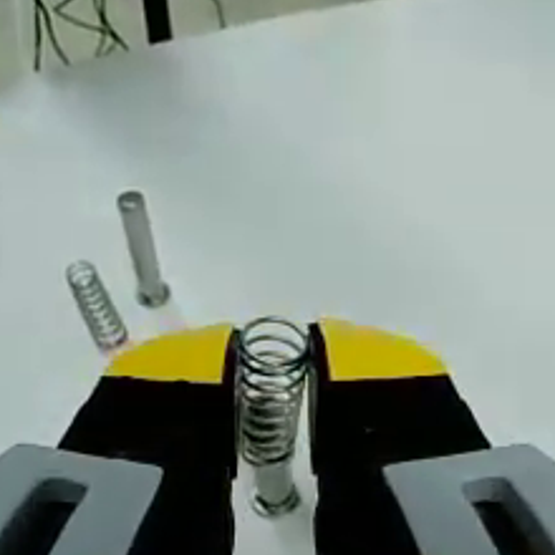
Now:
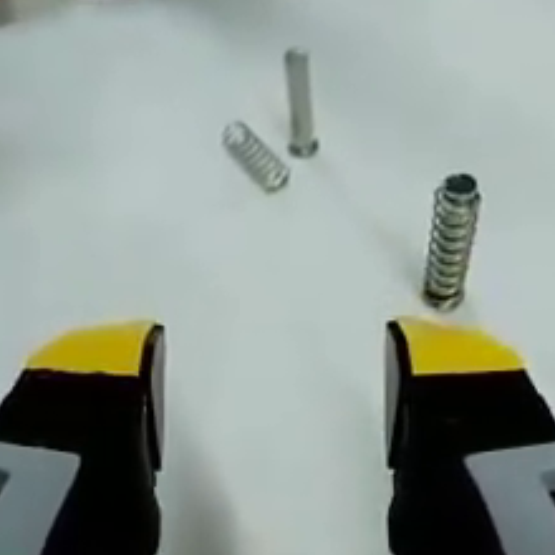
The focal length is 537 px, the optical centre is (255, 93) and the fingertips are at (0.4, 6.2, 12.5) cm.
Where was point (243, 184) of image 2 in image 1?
[85, 333]
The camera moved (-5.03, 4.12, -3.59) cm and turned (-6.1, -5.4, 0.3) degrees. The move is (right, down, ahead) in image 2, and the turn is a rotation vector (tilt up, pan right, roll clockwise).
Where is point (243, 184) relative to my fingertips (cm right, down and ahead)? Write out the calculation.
Match in image 1: (85, 333)
Lens distortion: too large to triangulate
Estimated depth ≈ 27.2 cm
Right of the camera = (x - centre x) · depth / focal length = (243 - 255) · 27.2 / 537 = -0.6 cm
Down from the camera = (y - centre y) · depth / focal length = (184 - 93) · 27.2 / 537 = 4.6 cm
Offset = (right, down, depth) - fingertips = (-0.6, 4.6, 27.2) - (0.4, 6.2, 12.5) = (-1.0, -1.6, 14.7) cm
Between the fingers? no
